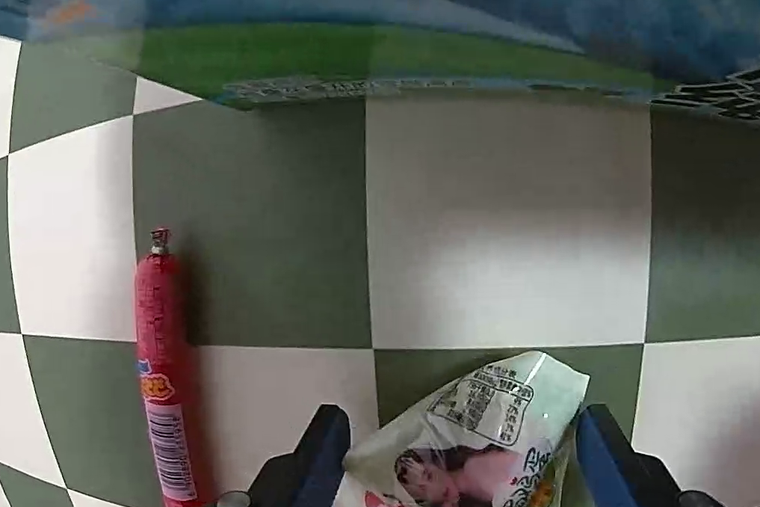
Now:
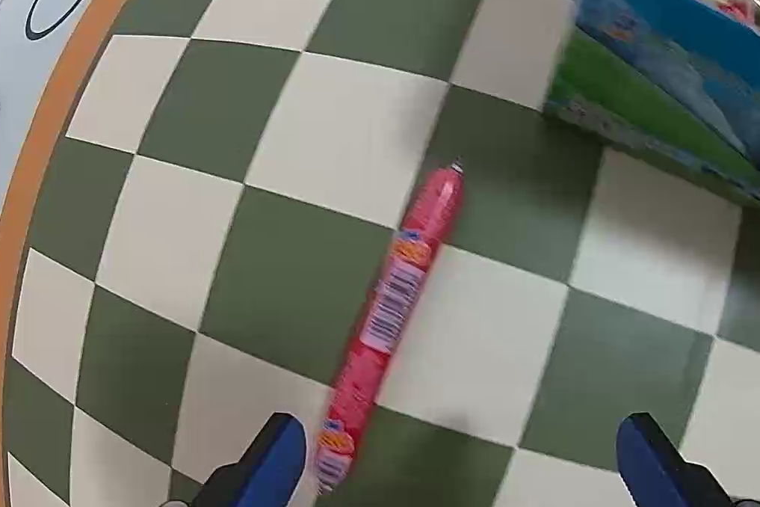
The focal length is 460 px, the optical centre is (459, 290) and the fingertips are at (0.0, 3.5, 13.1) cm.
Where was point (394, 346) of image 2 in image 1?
[193, 491]
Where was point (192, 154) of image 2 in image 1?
out of view
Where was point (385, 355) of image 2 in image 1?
[190, 502]
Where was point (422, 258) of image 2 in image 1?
[165, 391]
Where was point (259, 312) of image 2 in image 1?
[90, 464]
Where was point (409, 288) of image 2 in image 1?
[172, 430]
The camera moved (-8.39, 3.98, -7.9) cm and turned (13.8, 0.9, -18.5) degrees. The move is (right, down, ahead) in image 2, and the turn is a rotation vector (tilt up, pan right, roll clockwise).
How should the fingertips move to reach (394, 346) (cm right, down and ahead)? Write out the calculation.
Same point in image 1: (193, 491)
Lens distortion: too large to triangulate
Depth by eye ≈ 18.6 cm
Right of the camera = (x − centre x) × depth ÷ focal length = (394 − 459) × 18.6 ÷ 460 = -2.6 cm
Down from the camera = (y − centre y) × depth ÷ focal length = (346 − 290) × 18.6 ÷ 460 = 2.3 cm
Offset = (right, down, depth) − fingertips = (-2.6, 2.3, 18.6) − (0.0, 3.5, 13.1) = (-2.6, -1.2, 5.5) cm
Between the fingers? no
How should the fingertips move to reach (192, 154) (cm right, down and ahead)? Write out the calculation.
Same point in image 1: out of view, so can't triangulate
Depth by eye ≈ 20.3 cm
Right of the camera ≈ -13.9 cm
Down from the camera ≈ -7.1 cm
Offset = (right, down, depth) − fingertips = (-13.9, -7.1, 20.3) − (0.0, 3.5, 13.1) = (-13.9, -10.6, 7.2) cm
Between the fingers? no
